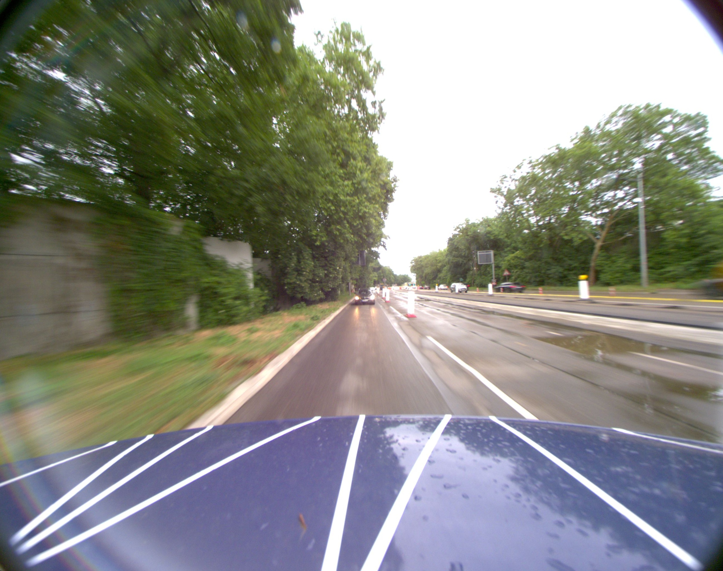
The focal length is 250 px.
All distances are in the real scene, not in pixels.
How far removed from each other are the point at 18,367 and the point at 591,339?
44.7 ft

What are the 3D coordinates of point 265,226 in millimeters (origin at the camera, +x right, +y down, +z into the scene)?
(-4112, -2607, 10775)

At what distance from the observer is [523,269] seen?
40.8 metres

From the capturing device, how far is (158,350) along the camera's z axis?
22.6ft

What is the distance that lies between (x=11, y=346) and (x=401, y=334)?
34.0 feet

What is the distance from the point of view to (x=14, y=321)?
6176 mm

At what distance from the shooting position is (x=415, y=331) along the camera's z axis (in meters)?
9.64

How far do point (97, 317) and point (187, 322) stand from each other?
2369mm

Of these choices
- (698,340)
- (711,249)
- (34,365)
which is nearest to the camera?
(34,365)

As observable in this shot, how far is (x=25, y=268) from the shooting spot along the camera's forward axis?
6316 mm

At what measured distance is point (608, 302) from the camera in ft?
50.0

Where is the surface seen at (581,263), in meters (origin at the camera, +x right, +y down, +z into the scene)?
(26.46, -3.06, 30.67)

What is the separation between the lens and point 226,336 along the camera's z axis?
27.8 ft

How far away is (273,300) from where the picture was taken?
19.3 metres

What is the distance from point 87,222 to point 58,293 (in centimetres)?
199

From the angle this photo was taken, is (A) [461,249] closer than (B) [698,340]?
No

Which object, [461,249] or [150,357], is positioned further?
[461,249]

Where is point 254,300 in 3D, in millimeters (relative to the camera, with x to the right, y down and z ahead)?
(-5104, 586, 11935)

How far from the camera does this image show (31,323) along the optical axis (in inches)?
250

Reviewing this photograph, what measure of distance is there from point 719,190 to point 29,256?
43.1 meters

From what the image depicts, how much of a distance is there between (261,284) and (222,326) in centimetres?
892

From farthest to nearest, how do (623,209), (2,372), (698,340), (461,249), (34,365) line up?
(461,249), (623,209), (698,340), (34,365), (2,372)

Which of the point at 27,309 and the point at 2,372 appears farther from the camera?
the point at 27,309
